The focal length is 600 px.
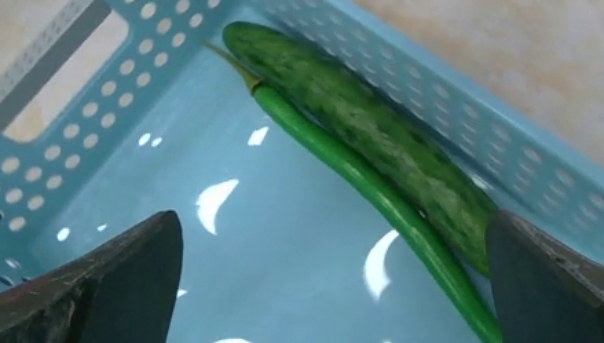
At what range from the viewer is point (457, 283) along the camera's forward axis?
0.896 ft

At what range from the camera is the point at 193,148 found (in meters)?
0.341

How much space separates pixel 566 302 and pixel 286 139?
24.0 cm

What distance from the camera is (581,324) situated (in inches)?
3.50

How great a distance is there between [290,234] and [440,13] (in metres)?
0.147

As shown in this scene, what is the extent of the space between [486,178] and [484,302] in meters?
0.060

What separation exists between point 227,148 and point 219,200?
2.9 centimetres

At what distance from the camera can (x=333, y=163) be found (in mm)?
300

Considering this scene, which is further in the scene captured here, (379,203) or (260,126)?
(260,126)

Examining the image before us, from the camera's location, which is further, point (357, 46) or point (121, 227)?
point (121, 227)

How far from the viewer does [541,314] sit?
107mm

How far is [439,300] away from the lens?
28.3 cm

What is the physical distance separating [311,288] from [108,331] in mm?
203

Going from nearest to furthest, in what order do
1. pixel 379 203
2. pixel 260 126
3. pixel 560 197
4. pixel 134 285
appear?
1. pixel 134 285
2. pixel 560 197
3. pixel 379 203
4. pixel 260 126

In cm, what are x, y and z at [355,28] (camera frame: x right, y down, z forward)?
(2.3, -6.1, 25.1)

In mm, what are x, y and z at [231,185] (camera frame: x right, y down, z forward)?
(-37, 7, 329)

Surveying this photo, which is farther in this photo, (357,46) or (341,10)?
(357,46)

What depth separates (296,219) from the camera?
0.314 metres

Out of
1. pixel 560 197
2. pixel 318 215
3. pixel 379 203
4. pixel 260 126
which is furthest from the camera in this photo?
pixel 260 126

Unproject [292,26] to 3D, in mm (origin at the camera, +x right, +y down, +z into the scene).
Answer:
(-5, -78, 321)

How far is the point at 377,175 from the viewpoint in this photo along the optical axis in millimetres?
292

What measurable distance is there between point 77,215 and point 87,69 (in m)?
0.089

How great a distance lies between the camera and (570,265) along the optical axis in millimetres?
105
